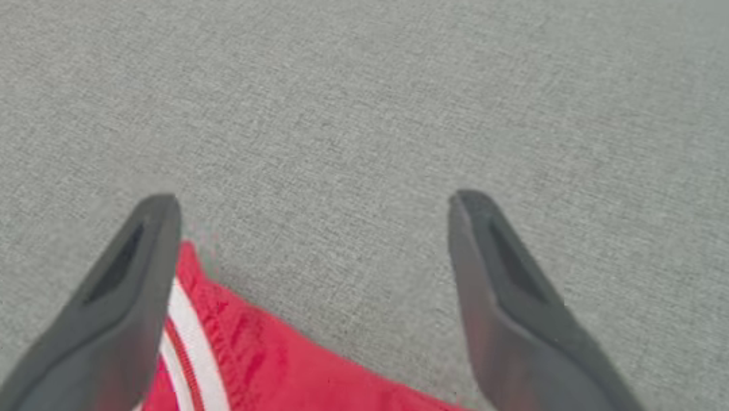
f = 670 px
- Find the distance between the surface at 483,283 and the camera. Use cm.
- 9.2 centimetres.
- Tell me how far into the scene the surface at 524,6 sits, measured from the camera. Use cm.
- 31.4 centimetres.
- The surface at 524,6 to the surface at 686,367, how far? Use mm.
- 168 millimetres.
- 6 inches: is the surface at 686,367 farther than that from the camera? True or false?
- True.
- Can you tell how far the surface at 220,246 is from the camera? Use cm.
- 26.4 centimetres.
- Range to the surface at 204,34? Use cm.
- 32.3 centimetres.
